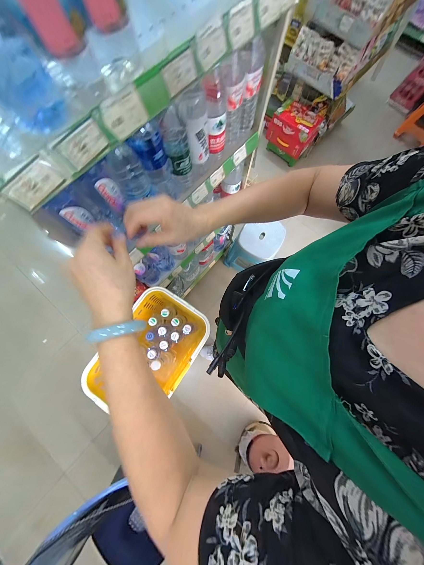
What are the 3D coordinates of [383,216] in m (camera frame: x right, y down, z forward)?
(0.187, -0.072, 0.198)

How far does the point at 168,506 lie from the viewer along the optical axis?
0.549 ft

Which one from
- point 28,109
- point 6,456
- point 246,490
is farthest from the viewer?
point 6,456

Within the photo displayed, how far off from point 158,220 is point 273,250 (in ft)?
3.127

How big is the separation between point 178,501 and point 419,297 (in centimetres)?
28.1

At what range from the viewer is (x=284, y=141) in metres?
1.530

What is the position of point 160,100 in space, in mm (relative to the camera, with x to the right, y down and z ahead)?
(-90, -317, 315)

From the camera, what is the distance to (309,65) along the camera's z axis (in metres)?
1.163

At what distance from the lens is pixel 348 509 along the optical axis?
0.119 meters

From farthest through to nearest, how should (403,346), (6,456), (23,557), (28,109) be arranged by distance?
1. (6,456)
2. (23,557)
3. (28,109)
4. (403,346)

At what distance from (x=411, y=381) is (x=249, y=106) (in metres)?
0.654

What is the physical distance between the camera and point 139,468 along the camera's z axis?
0.586 ft

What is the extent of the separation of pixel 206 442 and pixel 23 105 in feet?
5.169

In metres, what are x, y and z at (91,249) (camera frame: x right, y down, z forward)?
(-0.136, -0.037, 0.204)

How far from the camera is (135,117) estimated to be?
25.6 cm

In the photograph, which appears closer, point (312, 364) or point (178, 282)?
point (312, 364)

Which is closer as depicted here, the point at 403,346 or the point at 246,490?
the point at 403,346

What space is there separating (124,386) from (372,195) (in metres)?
0.373

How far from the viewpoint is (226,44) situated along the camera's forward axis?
285mm

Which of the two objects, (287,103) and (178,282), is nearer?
(178,282)

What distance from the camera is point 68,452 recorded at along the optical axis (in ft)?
3.637

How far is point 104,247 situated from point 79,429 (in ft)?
5.103

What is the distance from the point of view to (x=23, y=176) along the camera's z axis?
0.212 meters
